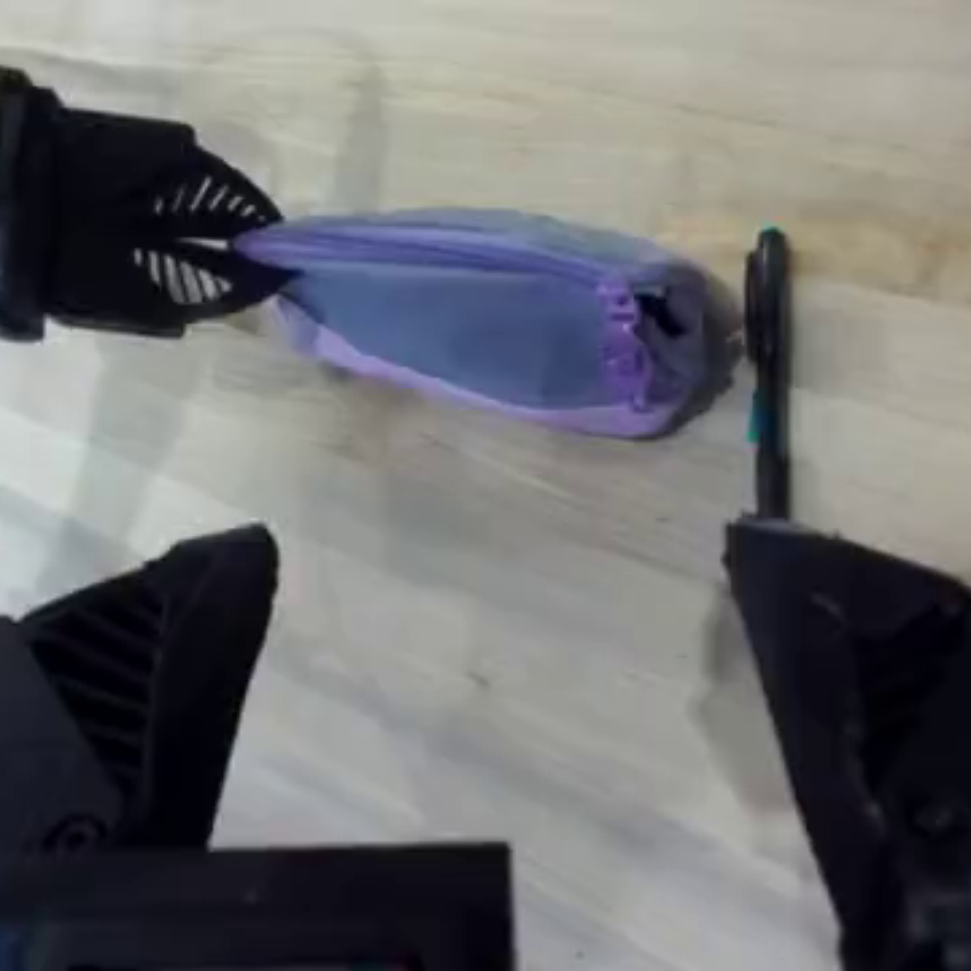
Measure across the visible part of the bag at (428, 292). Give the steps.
Actual size ~ 21.1 cm
Opposite edges: (234, 247), (717, 361)
Size in the image = sqrt((717 - 234)**2 + (361 - 247)**2) = 496 px
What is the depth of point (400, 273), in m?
0.39
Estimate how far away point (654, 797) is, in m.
0.41
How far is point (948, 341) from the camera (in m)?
0.38
